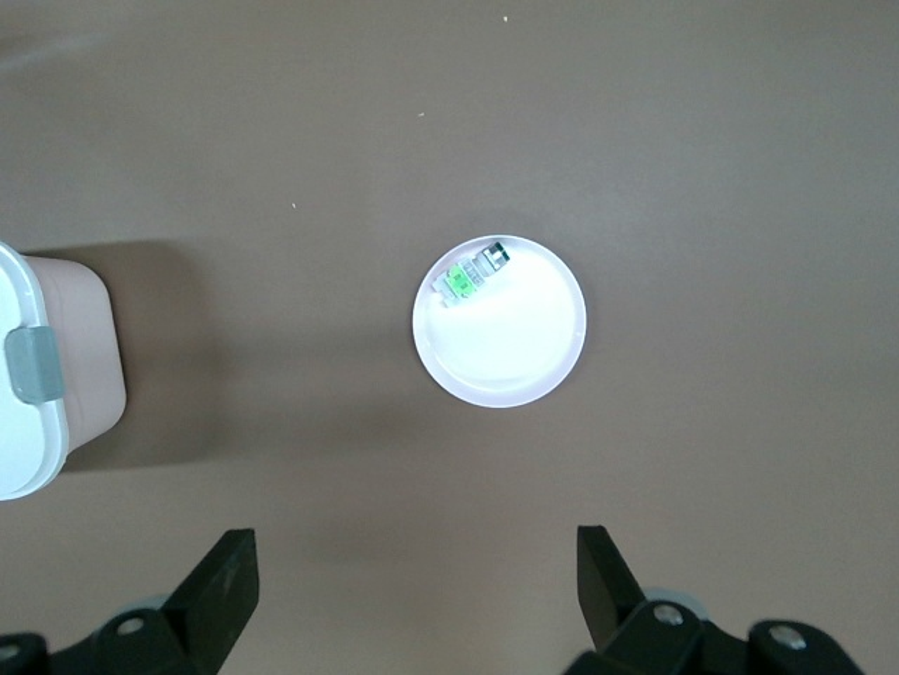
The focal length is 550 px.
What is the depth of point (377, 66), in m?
0.565
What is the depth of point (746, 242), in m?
0.575
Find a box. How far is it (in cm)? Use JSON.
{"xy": [27, 421], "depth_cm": 46.5}
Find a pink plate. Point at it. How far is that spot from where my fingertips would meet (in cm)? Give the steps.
Where the fingertips would meet: at (416, 537), depth ≈ 16.4 cm
Pink plate: at (520, 353), depth ≈ 59.6 cm
Ahead = object depth − fingertip depth = 59.6 − 16.4 = 43.2 cm
Right of the fingertips ≈ 8.5 cm
Down from the fingertips ≈ -4.5 cm
Distance = √(ahead² + right² + down²) = √(43.2² + 8.5² + (-4.5)²) = 44.3 cm
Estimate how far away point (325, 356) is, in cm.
60.8
